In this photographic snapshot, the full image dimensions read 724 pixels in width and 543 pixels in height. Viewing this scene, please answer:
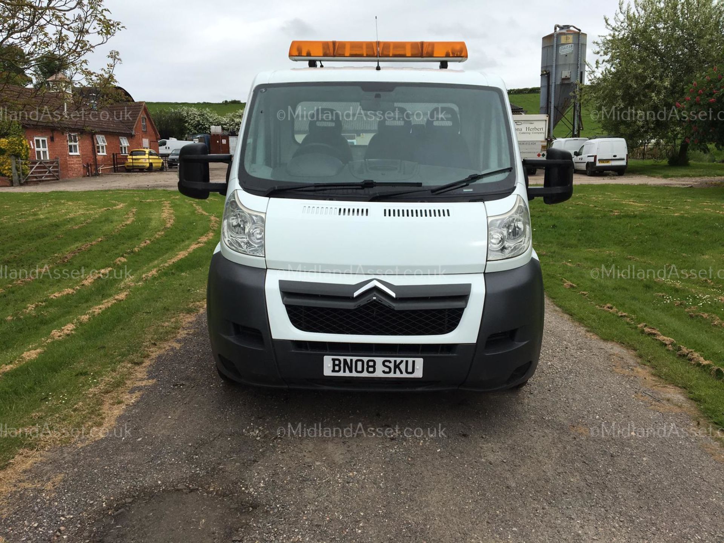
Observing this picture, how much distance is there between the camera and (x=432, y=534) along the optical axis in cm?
273

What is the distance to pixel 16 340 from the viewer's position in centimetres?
590

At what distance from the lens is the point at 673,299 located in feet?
24.1

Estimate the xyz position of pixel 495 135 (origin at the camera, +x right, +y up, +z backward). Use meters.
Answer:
(0.95, 0.97, -4.12)

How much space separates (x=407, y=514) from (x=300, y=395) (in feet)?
5.25

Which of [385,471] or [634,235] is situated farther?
[634,235]

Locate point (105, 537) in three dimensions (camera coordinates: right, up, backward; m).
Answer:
(-1.17, -1.22, -2.65)

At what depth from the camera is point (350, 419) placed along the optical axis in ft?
13.0

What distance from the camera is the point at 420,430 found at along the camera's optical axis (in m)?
3.78

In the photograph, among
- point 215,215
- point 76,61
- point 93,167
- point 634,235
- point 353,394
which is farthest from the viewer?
point 93,167

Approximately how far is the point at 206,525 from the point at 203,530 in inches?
1.4

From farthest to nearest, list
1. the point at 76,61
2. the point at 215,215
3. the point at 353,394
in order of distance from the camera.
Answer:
the point at 215,215 > the point at 76,61 > the point at 353,394

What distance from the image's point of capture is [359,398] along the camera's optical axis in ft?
14.1

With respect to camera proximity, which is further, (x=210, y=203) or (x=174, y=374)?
(x=210, y=203)

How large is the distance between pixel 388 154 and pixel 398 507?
2320 mm

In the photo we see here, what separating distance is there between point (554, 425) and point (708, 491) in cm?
98

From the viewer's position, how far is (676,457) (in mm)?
3467

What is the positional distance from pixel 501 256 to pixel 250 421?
196 centimetres

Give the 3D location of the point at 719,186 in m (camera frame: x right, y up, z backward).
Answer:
(13.02, 3.08, -21.14)

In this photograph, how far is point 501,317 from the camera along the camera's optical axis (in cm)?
346

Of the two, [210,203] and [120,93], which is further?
[210,203]

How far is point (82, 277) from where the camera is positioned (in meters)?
8.56

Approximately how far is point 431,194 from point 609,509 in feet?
6.75
